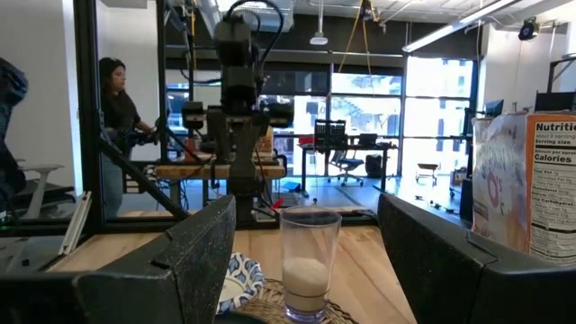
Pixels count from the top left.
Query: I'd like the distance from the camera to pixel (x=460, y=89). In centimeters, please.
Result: 372
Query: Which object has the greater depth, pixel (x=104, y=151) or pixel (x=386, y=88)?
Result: pixel (x=386, y=88)
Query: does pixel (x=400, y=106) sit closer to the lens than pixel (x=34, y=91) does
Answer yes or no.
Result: No
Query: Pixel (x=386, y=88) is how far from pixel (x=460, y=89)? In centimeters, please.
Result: 97
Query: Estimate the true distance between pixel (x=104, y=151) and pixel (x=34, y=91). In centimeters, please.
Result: 257
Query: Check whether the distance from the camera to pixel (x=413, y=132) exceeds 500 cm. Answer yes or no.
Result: No
